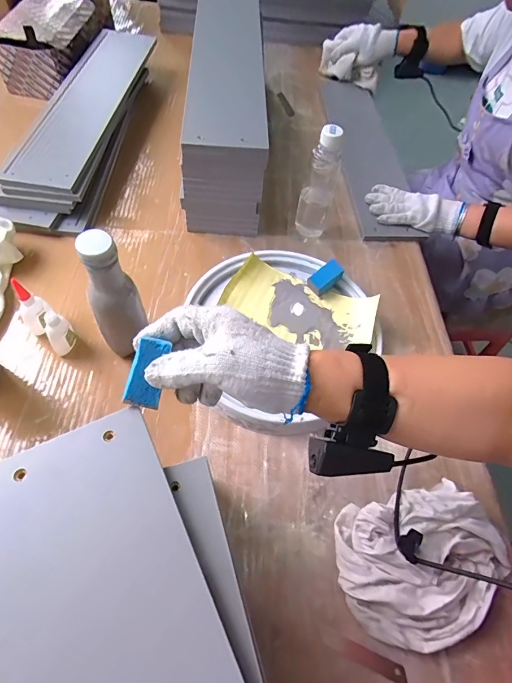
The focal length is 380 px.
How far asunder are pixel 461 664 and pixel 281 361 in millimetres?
399

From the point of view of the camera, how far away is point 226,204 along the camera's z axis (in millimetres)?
650

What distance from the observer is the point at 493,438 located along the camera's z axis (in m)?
0.295

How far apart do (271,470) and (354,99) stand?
103.0 cm

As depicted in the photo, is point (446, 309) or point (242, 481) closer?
point (242, 481)

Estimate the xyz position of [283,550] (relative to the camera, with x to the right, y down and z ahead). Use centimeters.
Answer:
(3.1, 23.9, 43.4)

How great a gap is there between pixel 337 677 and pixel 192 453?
0.907 ft

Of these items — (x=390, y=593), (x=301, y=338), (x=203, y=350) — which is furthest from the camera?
(x=301, y=338)

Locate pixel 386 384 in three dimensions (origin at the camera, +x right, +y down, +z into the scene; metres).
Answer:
(0.102, 0.034, 0.298)

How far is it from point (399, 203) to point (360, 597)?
655 mm

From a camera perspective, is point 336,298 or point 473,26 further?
point 473,26

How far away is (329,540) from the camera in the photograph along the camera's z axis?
1.463 ft

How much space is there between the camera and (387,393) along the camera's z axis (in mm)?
298

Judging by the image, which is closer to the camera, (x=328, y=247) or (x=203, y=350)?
(x=203, y=350)

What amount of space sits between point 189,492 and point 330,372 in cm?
14.1

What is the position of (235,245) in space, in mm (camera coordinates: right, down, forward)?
(-37, -177, 695)

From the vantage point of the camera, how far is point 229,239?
0.695 m

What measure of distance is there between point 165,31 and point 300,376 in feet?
4.183

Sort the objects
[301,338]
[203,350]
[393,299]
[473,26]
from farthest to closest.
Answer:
[473,26] > [393,299] > [301,338] > [203,350]

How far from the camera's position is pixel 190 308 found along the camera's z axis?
1.045 feet

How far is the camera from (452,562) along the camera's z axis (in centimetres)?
42.9

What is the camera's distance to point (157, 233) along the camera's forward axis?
26.57 inches

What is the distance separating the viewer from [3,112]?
866 millimetres
